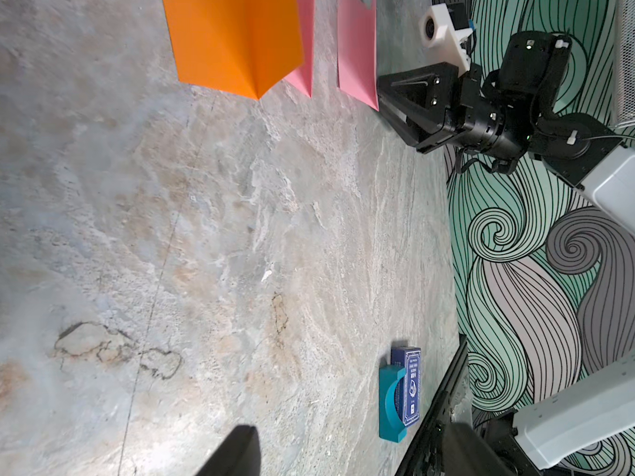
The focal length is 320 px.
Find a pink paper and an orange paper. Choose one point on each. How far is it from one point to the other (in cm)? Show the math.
Pink paper: pixel (355, 16), depth ≈ 35.3 cm
Orange paper: pixel (230, 12), depth ≈ 20.9 cm
Offset across the image ≈ 13.2 cm
Depth offset = 35.3 − 20.9 = 14.4 cm
Straight-line distance = √(offset across the image² + depth offset²) = √(13.2² + 14.4²) = 19.5 cm
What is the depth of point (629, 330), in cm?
62.1
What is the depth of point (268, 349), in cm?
23.2
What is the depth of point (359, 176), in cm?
35.5
